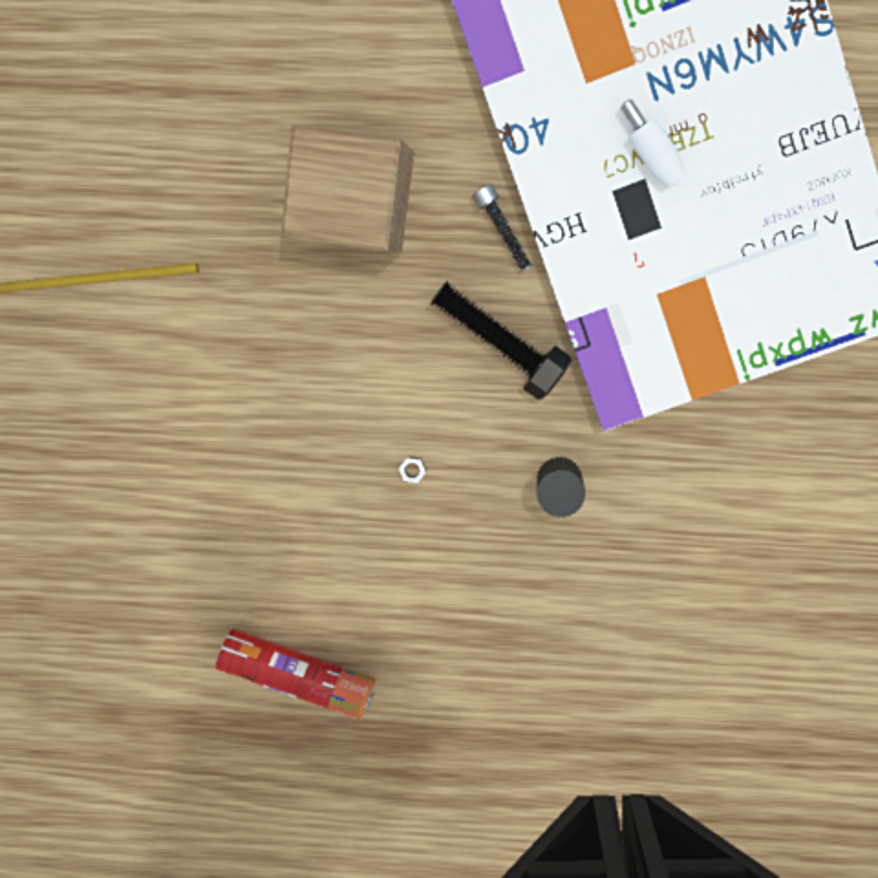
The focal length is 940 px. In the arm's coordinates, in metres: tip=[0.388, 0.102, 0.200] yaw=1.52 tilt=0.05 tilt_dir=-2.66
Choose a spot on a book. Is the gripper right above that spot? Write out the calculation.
Book: pixel (743, 209)
Where the gripper would land: (558, 428)
Offset right in the picture: about 0.071 m
Offset up in the picture: about 0.084 m
Picture right, in the arm's axes = (cos(yaw), sin(yaw)) = (cos(1.52), sin(1.52)) = (0.051, 0.999)
Picture up, in the arm's axes = (-sin(yaw), cos(yaw)) = (-0.999, 0.051)
Move = offset right * picture right + offset up * picture up = 0.071 * (0.051, 0.999) + 0.084 * (-0.999, 0.051) = (-0.080, 0.075) m
New position = tip + move = (0.388, 0.102) + (-0.080, 0.075) = (0.308, 0.177) m
Length of the move = sqrt((-0.080)^2 + 0.075^2) = 0.110 m
Lined up (within 0.02 m)? 0.110 >= 0.02, so no
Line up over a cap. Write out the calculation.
Cap: pixel (560, 487)
Where the gripper would land: (558, 428)
Offset right in the picture: about 0.000 m
Offset up in the picture: about -0.019 m
Picture right, in the arm's axes = (cos(yaw), sin(yaw)) = (cos(1.52), sin(1.52)) = (0.051, 0.999)
Picture up, in the arm's axes = (-sin(yaw), cos(yaw)) = (-0.999, 0.051)
Move = offset right * picture right + offset up * picture up = 0.000 * (0.051, 0.999) + (-0.019) * (-0.999, 0.051) = (0.019, -0.001) m
New position = tip + move = (0.388, 0.102) + (0.019, -0.001) = (0.407, 0.101) m
Length of the move = sqrt(0.019^2 + (-0.001)^2) = 0.019 m
Lined up already (within 0.02 m)? 0.019 < 0.02, so yes
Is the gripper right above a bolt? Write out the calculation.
Bolt: pixel (505, 342)
Where the gripper would land: (558, 428)
Offset right in the picture: about -0.020 m
Offset up in the picture: about 0.036 m
Picture right, in the arm's axes = (cos(yaw), sin(yaw)) = (cos(1.52), sin(1.52)) = (0.051, 0.999)
Picture up, in the arm's axes = (-sin(yaw), cos(yaw)) = (-0.999, 0.051)
Move = offset right * picture right + offset up * picture up = -0.020 * (0.051, 0.999) + 0.036 * (-0.999, 0.051) = (-0.037, -0.018) m
New position = tip + move = (0.388, 0.102) + (-0.037, -0.018) = (0.351, 0.084) m
Length of the move = sqrt((-0.037)^2 + (-0.018)^2) = 0.041 m
Lined up (within 0.02 m)? 0.041 >= 0.02, so no
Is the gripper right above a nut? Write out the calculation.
Nut: pixel (412, 478)
Where the gripper would land: (558, 428)
Offset right in the picture: about -0.060 m
Offset up in the picture: about -0.019 m
Picture right, in the arm's axes = (cos(yaw), sin(yaw)) = (cos(1.52), sin(1.52)) = (0.051, 0.999)
Picture up, in the arm's axes = (-sin(yaw), cos(yaw)) = (-0.999, 0.051)
Move = offset right * picture right + offset up * picture up = -0.060 * (0.051, 0.999) + (-0.019) * (-0.999, 0.051) = (0.016, -0.061) m
New position = tip + move = (0.388, 0.102) + (0.016, -0.061) = (0.404, 0.041) m
Length of the move = sqrt(0.016^2 + (-0.061)^2) = 0.063 m
Lined up (within 0.02 m)? 0.063 >= 0.02, so no
